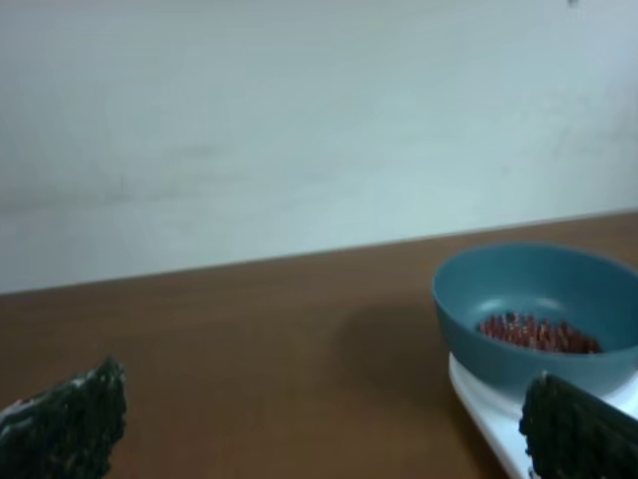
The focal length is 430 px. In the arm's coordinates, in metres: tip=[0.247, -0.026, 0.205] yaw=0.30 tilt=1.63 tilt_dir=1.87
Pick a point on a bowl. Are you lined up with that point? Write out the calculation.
Bowl: pixel (560, 284)
Where the gripper would land if it went straight down: below the picture
Offset right in the picture ≈ 0.202 m
Offset up in the picture ≈ 0.281 m
Picture right, in the arm's axes = (cos(yaw), sin(yaw)) = (cos(0.30), sin(0.30)) = (0.955, 0.296)
Picture up, in the arm's axes = (-sin(yaw), cos(yaw)) = (-0.296, 0.955)
Move = offset right × picture right + offset up × picture up = 0.202 × (0.955, 0.296) + 0.281 × (-0.296, 0.955) = (0.110, 0.328) m
Goal = tip + move = (0.247, -0.026) + (0.110, 0.328) = (0.357, 0.302) m
Distance to move = √(0.110² + 0.328²) = 0.346 m
Lined up (within 0.02 m)? 0.346 ≥ 0.02, so no
